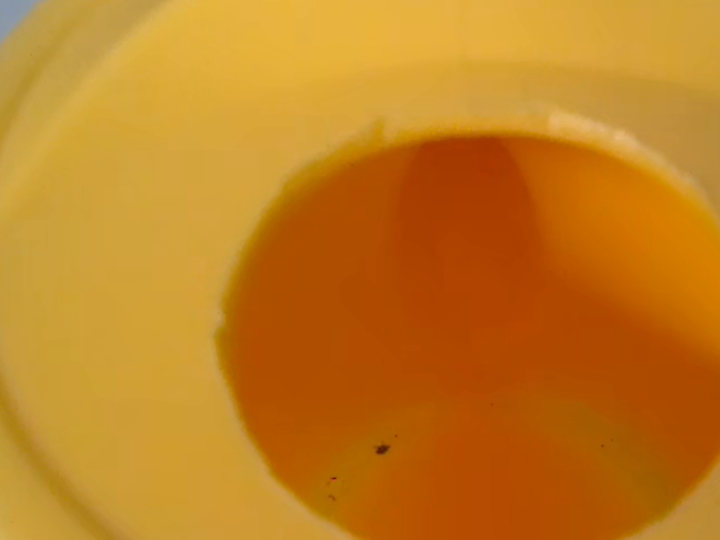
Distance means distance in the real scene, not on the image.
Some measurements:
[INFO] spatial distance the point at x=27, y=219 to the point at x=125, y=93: 13 mm
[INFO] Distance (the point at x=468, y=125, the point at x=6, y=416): 43 mm
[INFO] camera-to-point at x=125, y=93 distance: 76 mm
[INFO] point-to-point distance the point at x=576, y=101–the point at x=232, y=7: 32 mm
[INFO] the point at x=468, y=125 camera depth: 70 mm
